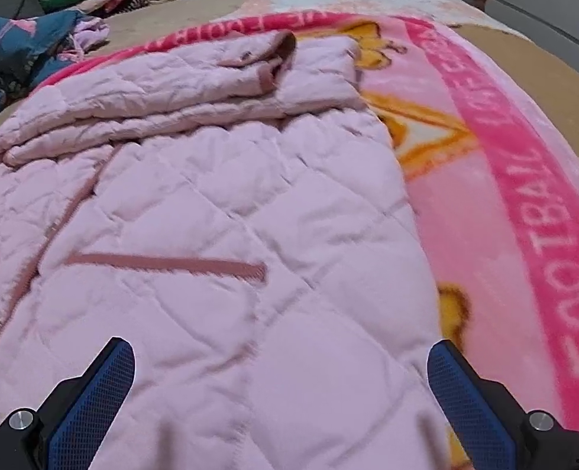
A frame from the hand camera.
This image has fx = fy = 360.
What is the direct line distance between the point at x=38, y=253 and the point at x=241, y=246? (in millimetres) No need to be exact.
163 millimetres.

i need the depth for the point at x=38, y=253
(in millimetres) No need to be exact.
228 millimetres.

If you measured from the camera, would the point at x=294, y=408 or the point at x=241, y=246 be closer?
The point at x=294, y=408.

Tell me the distance from the camera to the point at x=11, y=184. (in millimetres) No need to be exact.
327 millimetres.

